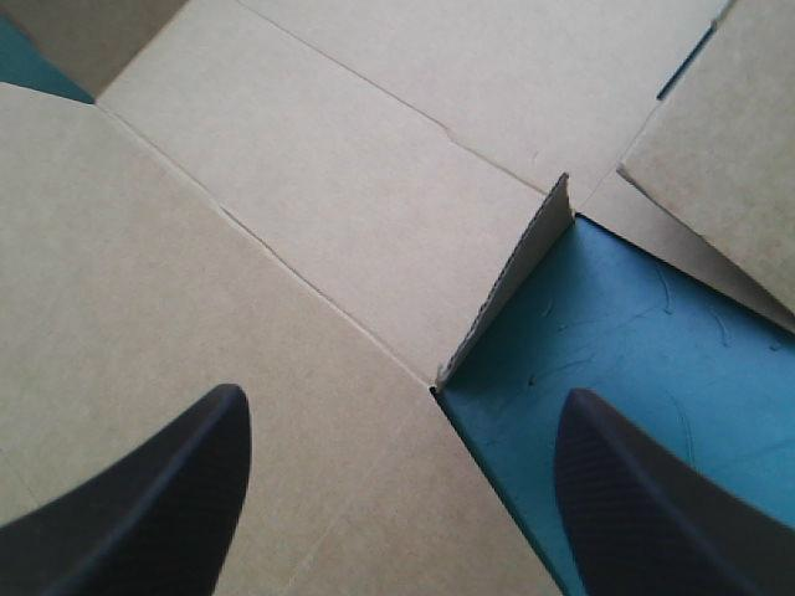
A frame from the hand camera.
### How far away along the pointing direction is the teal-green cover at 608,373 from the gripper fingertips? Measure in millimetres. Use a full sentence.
Counting only the direction the gripper points, the teal-green cover at 608,373 is ahead of the jaw tips by 115 millimetres.

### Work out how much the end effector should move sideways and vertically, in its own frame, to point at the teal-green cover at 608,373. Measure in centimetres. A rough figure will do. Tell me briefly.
Move 8 centimetres to the right and 5 centimetres down.

